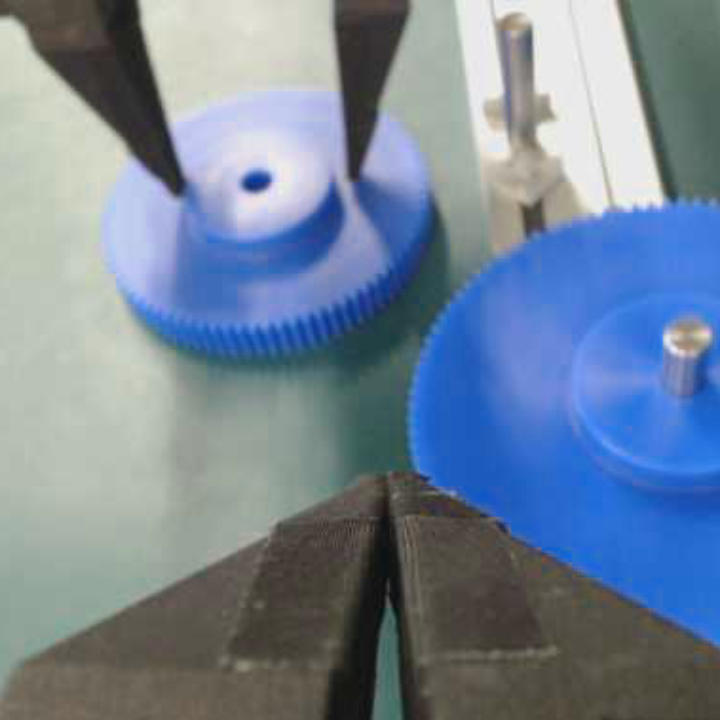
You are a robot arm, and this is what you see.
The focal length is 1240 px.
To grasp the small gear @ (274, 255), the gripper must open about 117 millimeters.
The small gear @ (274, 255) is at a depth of 422 millimeters.
